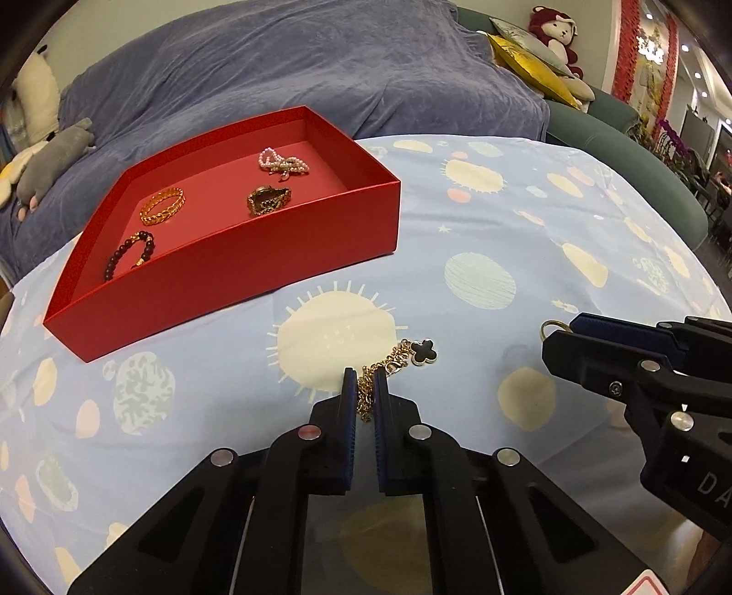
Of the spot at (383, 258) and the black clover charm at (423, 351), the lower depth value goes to the black clover charm at (423, 351).
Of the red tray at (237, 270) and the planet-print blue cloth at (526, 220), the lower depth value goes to the red tray.
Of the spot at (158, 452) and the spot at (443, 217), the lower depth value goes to the spot at (158, 452).
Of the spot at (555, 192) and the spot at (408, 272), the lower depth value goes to the spot at (408, 272).
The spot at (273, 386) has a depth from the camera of 0.125 meters.
